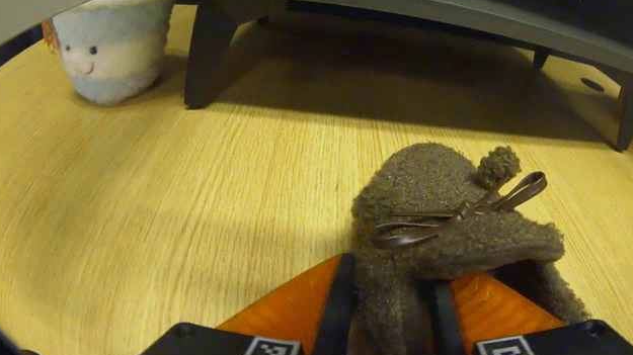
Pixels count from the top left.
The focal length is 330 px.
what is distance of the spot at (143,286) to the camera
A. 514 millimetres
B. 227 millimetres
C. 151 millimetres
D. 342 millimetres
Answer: C
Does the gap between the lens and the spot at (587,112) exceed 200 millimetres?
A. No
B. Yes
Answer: B
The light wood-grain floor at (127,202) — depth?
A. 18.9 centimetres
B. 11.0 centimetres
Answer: A
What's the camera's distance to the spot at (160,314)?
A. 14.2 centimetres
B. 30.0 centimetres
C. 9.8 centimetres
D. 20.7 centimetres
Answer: A
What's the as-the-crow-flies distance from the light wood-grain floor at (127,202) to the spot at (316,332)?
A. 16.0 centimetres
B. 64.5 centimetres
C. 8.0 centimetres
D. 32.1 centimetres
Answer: A
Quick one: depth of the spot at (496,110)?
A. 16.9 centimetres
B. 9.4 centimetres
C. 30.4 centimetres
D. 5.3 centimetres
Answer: C
